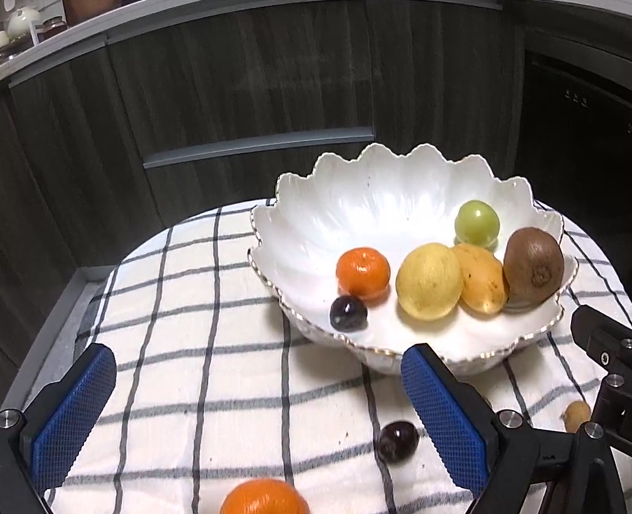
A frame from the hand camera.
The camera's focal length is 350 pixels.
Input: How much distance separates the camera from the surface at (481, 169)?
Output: 346 millimeters
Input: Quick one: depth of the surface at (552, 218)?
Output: 266 millimeters
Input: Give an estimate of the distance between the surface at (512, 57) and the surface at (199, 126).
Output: 806 millimeters
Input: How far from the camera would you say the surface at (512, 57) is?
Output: 663 millimeters
